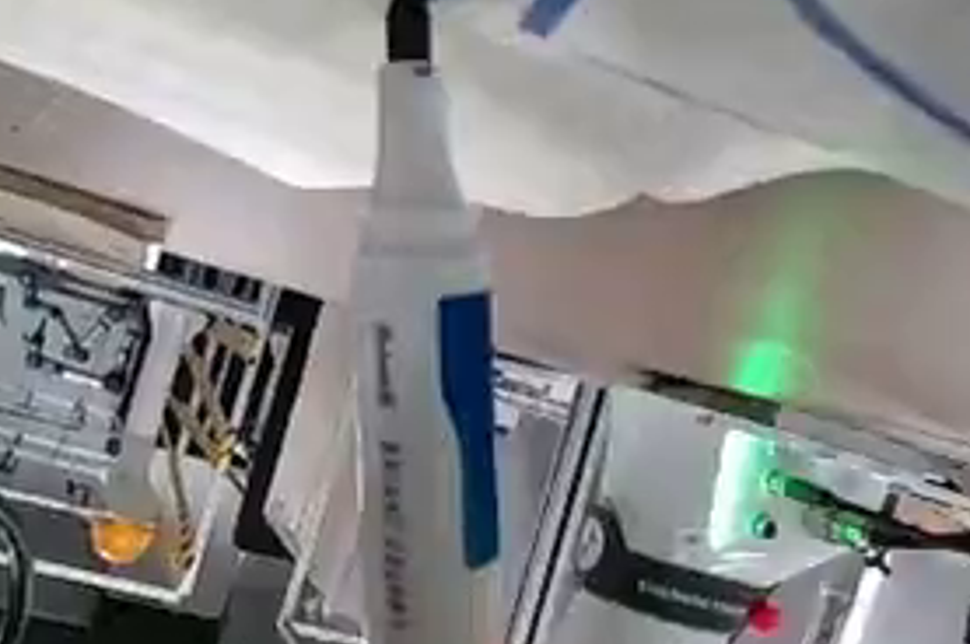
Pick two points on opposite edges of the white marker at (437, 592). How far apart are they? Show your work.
True span ≈ 1.3 cm
Edge pixels: (366, 594), (495, 591)
Apparent span = √((495 − 366)² + (594 − 591)²) = 129 px
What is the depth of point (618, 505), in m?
0.869
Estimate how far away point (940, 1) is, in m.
0.088
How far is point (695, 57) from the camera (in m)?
0.115
